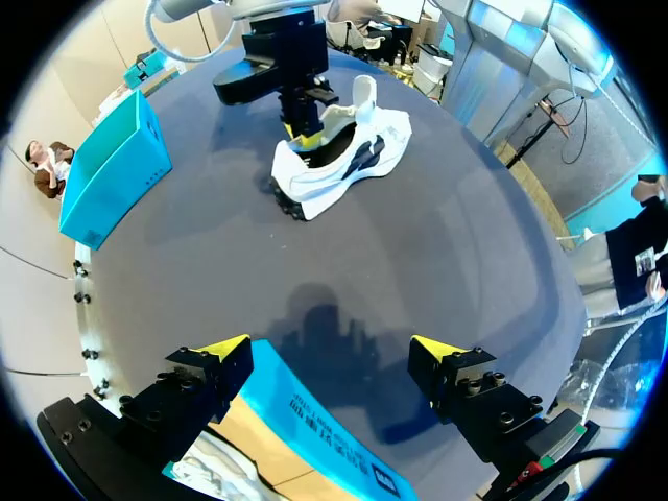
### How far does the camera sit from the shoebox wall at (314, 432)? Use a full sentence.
Relative to the camera, the shoebox wall at (314, 432) sits at a depth of 0.174 m.

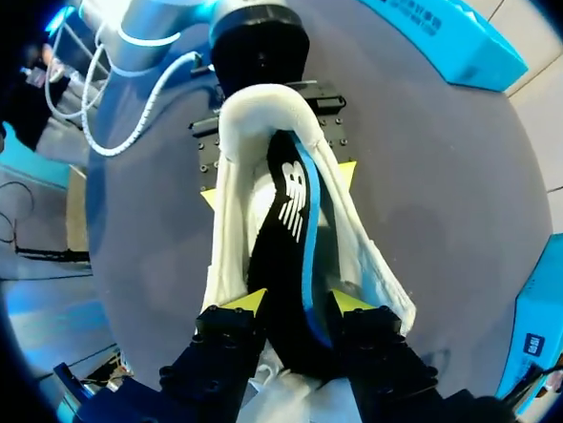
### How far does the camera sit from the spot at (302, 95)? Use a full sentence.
Relative to the camera, the spot at (302, 95) sits at a depth of 0.143 m.

